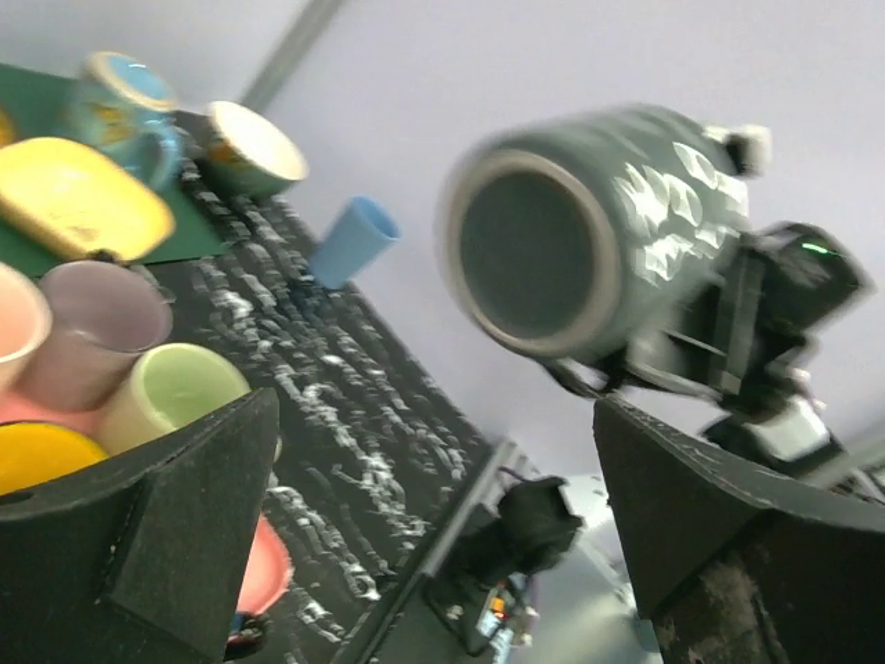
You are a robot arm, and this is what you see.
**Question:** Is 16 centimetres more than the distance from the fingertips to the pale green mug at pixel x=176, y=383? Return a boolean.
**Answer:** False

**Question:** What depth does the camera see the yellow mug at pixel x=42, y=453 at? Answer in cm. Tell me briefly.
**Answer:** 31.8 centimetres from the camera.

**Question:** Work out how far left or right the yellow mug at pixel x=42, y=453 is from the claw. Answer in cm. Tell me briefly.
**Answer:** 23.8 centimetres left, more or less.

